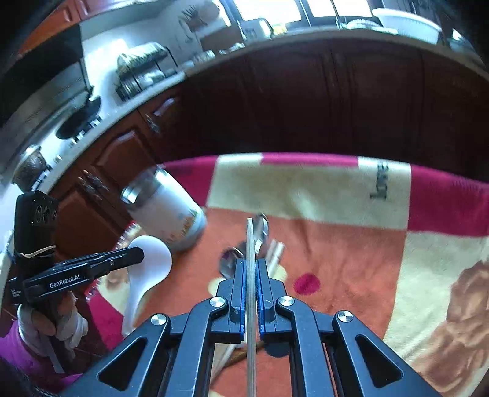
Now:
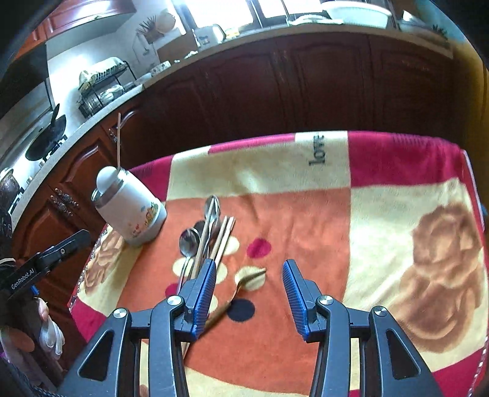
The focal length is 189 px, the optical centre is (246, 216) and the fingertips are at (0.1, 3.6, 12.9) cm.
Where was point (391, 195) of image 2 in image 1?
[442, 244]
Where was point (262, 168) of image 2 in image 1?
[320, 192]
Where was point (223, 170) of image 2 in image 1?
[274, 185]
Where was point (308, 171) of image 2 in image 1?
[368, 205]
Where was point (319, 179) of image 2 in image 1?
[378, 216]
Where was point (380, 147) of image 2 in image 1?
[440, 189]
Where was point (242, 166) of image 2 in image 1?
[297, 185]
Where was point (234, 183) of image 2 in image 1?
[286, 203]
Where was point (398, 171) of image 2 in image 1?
[452, 219]
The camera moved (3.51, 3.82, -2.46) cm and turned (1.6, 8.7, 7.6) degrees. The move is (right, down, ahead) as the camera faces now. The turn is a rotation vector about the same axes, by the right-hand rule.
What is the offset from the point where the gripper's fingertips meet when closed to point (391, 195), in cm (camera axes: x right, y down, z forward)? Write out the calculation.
Same point in image 1: (442, 244)
Lens distortion: too large to triangulate
Depth ≈ 20.5 cm
Right of the camera ≈ 20.4 cm
Down from the camera ≈ -3.0 cm
Offset = (right, down, depth) − fingertips = (20.4, -3.0, 20.5) − (0.1, 3.6, 12.9) = (20.3, -6.6, 7.6) cm
Between the fingers? no
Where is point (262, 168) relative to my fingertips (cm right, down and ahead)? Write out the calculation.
Same point in image 1: (320, 192)
Lens distortion: too large to triangulate
Depth ≈ 29.1 cm
Right of the camera ≈ 2.6 cm
Down from the camera ≈ -7.7 cm
Offset = (right, down, depth) − fingertips = (2.6, -7.7, 29.1) − (0.1, 3.6, 12.9) = (2.5, -11.3, 16.2) cm
Between the fingers? no
